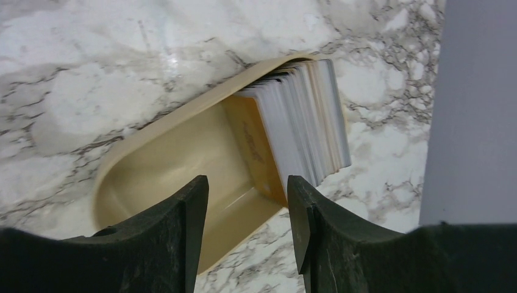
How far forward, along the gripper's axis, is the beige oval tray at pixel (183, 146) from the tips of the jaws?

4.7 cm

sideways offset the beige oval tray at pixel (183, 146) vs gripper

5.0 cm left

